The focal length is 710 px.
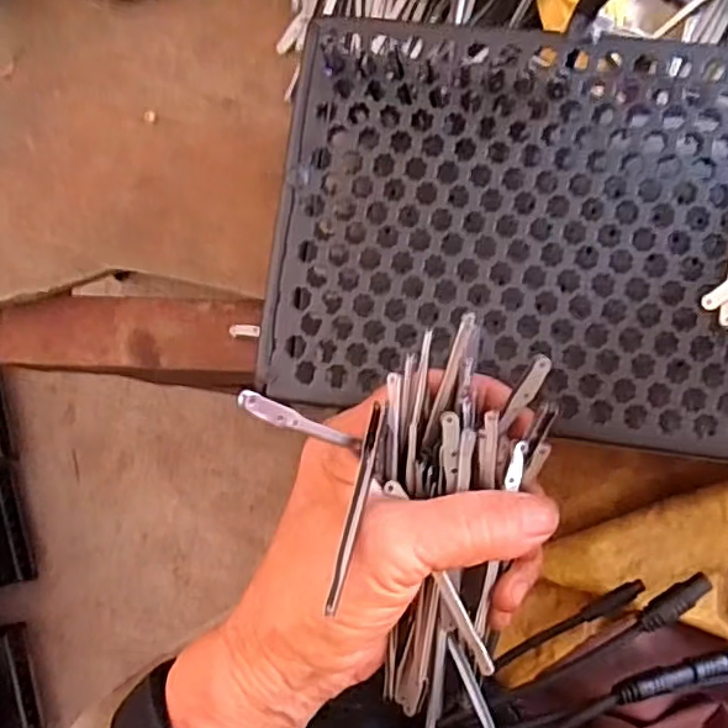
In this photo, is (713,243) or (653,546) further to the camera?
(653,546)

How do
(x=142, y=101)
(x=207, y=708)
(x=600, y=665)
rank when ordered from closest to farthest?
(x=207, y=708)
(x=600, y=665)
(x=142, y=101)

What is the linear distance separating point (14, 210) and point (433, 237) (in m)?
0.236

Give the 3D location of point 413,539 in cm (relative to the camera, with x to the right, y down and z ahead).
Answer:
(1.5, 5.1, 19.9)

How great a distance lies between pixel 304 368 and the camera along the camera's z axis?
0.263 m

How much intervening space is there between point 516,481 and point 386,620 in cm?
5.9

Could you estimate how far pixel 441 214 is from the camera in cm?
26.1

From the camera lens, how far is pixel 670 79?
0.252m

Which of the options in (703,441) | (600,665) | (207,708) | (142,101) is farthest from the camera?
(142,101)

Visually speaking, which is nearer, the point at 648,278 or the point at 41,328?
the point at 648,278

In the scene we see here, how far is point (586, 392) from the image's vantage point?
0.244m

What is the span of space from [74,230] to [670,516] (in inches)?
12.96

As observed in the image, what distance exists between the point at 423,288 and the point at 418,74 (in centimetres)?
7.8

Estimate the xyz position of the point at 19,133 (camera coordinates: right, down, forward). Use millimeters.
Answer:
(-173, -115, 381)

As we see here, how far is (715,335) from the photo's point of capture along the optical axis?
0.781ft

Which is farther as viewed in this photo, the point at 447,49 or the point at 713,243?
the point at 447,49

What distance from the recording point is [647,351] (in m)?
0.242

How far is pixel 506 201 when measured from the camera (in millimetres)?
258

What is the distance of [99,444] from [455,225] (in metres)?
0.797

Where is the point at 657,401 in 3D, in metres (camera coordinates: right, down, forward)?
(0.102, 0.014, 0.240)

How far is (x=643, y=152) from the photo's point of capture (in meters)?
0.251

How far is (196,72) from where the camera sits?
1.225 ft

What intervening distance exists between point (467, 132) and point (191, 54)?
180 millimetres
